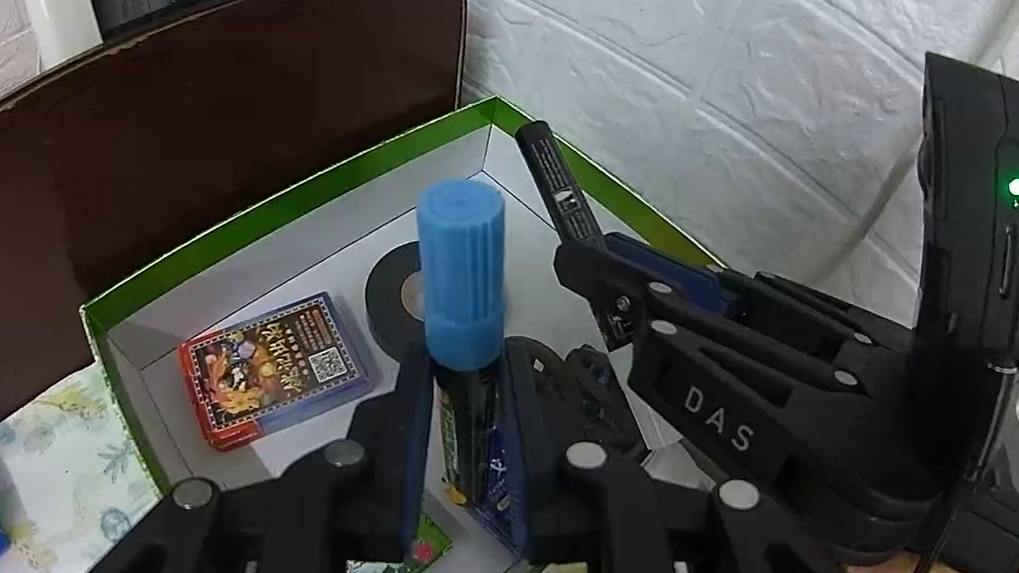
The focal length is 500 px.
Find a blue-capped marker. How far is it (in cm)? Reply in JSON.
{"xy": [462, 217], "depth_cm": 8.9}
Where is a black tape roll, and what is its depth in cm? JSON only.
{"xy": [394, 290], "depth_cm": 27.0}
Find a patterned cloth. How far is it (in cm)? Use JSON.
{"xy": [96, 503], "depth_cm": 17.7}
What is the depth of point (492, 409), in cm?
11.9
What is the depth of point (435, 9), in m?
0.249
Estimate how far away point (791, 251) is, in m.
0.216
